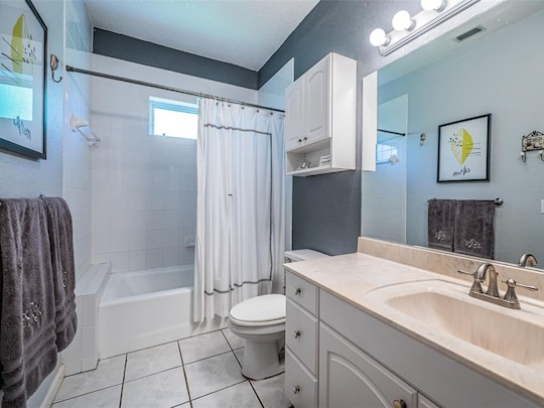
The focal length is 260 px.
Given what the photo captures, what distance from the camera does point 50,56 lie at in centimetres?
145

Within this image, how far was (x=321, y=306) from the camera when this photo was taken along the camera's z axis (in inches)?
40.7

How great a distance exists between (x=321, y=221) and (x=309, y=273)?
2.92 ft

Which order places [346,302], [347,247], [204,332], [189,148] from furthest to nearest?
1. [189,148]
2. [204,332]
3. [347,247]
4. [346,302]

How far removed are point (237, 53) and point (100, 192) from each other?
77.1 inches

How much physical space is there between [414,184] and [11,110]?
5.71 feet

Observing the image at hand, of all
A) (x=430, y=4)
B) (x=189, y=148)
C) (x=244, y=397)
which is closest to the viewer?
(x=430, y=4)

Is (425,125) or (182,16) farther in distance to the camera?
(182,16)

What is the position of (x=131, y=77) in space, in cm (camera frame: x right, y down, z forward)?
(-135, -124, 261)

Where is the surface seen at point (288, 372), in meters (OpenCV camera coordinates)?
(0.09, 0.85, 1.29)

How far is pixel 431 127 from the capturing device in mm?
1191

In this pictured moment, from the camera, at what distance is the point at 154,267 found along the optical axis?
2.72 m

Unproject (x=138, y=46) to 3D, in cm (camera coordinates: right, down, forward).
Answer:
(-130, -155, 263)

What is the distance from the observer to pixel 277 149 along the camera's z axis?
240 cm

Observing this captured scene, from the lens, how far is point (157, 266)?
2738mm

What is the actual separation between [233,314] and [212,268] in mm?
604

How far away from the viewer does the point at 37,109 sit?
1246 mm

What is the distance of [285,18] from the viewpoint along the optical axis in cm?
220

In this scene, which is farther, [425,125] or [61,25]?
[61,25]

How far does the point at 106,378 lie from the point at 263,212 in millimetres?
1547

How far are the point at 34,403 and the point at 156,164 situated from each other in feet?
6.43

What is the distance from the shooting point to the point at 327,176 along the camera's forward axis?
1.94 meters

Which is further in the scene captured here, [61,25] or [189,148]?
[189,148]
